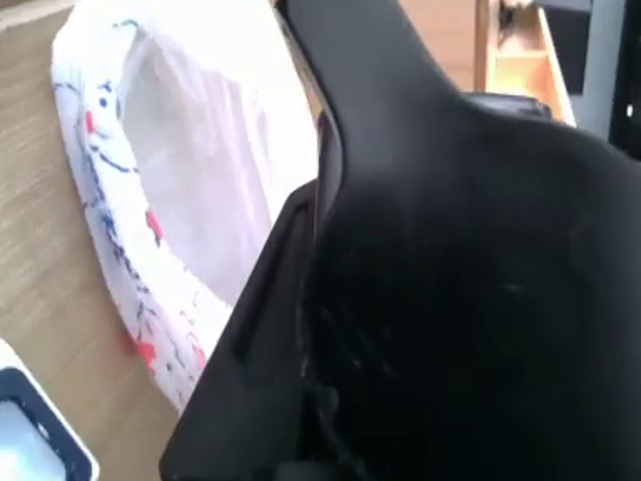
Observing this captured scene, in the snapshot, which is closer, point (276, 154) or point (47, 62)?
point (47, 62)

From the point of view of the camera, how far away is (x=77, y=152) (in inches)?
13.49

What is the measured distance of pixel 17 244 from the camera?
35.2 cm

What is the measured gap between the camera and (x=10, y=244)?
0.348 metres

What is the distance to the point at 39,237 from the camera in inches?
14.55

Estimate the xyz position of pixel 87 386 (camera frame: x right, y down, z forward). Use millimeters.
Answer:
(-174, 110, 428)

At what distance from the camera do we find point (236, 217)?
520 mm

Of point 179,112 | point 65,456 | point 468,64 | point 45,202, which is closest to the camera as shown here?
point 65,456

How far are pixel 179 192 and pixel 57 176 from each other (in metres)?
0.134

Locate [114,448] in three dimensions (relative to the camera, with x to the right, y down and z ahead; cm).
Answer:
(-16.9, 17.1, 46.8)

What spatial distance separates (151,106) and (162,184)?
0.242ft

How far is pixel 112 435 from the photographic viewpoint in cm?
46.3

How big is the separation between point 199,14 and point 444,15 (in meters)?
0.396

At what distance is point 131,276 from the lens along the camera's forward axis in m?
0.362

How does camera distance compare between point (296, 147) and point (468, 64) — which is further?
point (468, 64)

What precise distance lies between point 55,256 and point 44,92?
0.108 m

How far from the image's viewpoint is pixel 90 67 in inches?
12.60
